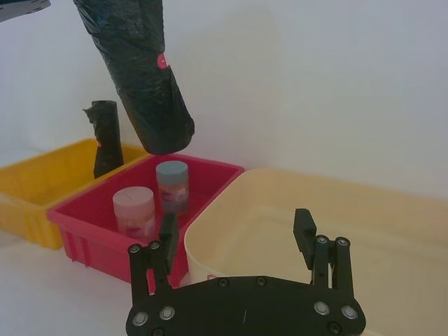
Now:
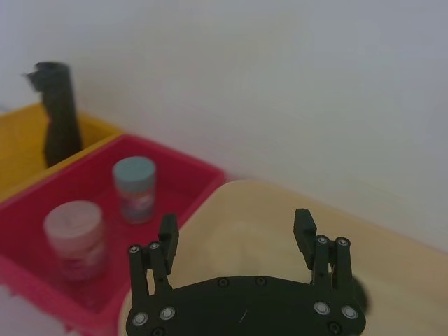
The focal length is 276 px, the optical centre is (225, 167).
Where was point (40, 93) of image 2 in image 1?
[94, 122]
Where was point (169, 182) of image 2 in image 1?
[197, 185]
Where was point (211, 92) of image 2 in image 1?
[225, 104]
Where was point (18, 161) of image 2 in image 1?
[71, 184]
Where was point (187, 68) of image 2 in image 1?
[205, 88]
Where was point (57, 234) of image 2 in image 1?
[123, 204]
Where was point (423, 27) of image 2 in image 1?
[364, 28]
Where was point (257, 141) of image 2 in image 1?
[265, 136]
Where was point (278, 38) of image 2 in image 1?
[270, 54]
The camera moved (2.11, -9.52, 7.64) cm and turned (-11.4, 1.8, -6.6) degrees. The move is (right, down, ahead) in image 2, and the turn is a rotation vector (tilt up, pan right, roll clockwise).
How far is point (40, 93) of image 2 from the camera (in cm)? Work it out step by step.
Same point in image 1: (94, 122)
Lens distortion: small
Corrected for the turn = (94, 122) rotated by (11.4, -1.8, 6.6) degrees = (85, 45)
Shift in y = 45 − 93 = -48 px
Pixels from centre = 45 − 167 = -122 px
Depth = (focal length × move down − pixels from centre × move ahead) ÷ shift = (276 × (-9.52) − (-122) × 7.64) ÷ (-48) = (-2627.52 − (-932.08)) ÷ (-48) = -1695.44 ÷ (-48) = 35.3 cm
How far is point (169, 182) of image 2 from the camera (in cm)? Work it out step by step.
Same point in image 1: (197, 185)
Lens distortion: small
Corrected for the turn = (197, 185) rotated by (11.4, -1.8, 6.6) degrees = (189, 126)
Shift in y = 126 − 182 = -56 px
Pixels from centre = 126 − 167 = -41 px
Depth = (focal length × move down − pixels from centre × move ahead) ÷ shift = (276 × (-9.52) − (-41) × 7.64) ÷ (-56) = (-2627.52 − (-313.24)) ÷ (-56) = -2314.28 ÷ (-56) = 41.3 cm
